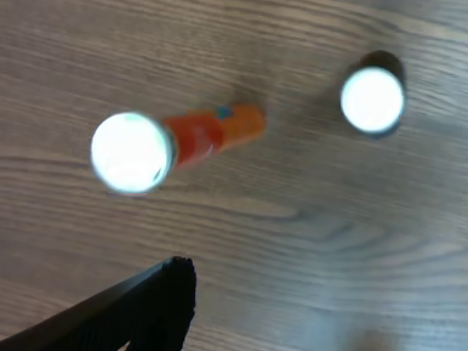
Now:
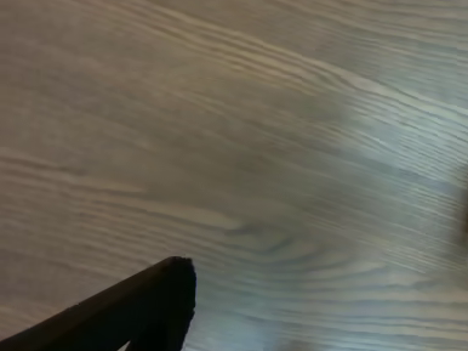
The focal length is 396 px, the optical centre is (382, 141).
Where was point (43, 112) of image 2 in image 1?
[66, 107]
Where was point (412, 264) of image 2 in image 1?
out of view
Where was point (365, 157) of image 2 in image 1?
[428, 119]
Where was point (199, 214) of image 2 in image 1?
[245, 203]
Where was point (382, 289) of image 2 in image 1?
[462, 272]
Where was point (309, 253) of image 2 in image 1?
[373, 237]
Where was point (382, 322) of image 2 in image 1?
[465, 308]
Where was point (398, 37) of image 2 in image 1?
out of view
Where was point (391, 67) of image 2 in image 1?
[450, 0]
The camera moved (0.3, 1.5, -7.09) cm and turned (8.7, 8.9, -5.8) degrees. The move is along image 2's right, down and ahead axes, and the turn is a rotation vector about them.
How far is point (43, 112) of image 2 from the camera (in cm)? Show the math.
In image 1: (66, 107)
Lens distortion: too large to triangulate
Estimated depth ≈ 33.8 cm
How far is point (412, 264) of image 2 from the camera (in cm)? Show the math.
In image 1: out of view, so can't triangulate
Estimated depth ≈ 37.1 cm
